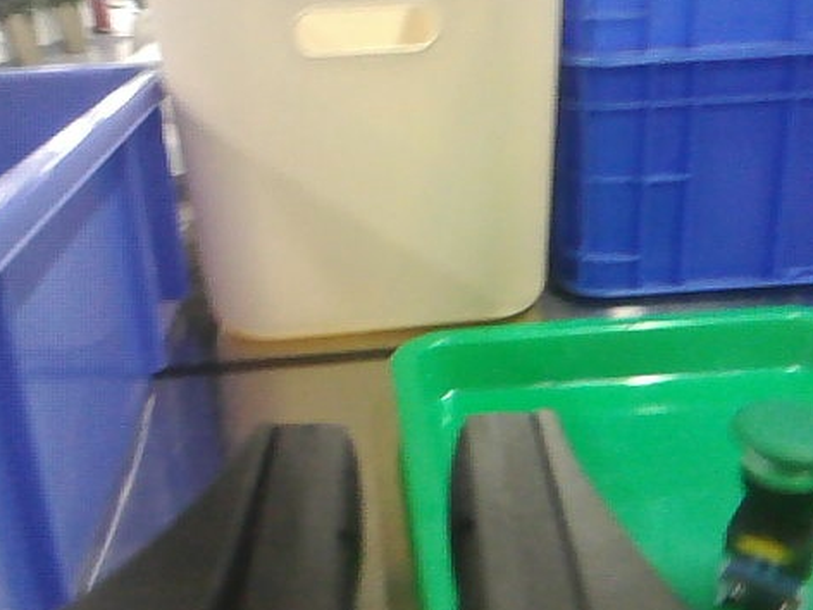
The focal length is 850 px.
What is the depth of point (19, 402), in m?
0.267
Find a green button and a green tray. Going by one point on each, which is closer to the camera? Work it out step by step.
Green button: pixel (793, 441), depth ~ 28.0 cm
Green tray: pixel (648, 393), depth ~ 45.7 cm
Comparison: 28.0 < 45.7
Closer to the camera: green button
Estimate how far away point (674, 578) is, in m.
0.329
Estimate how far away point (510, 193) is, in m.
0.513
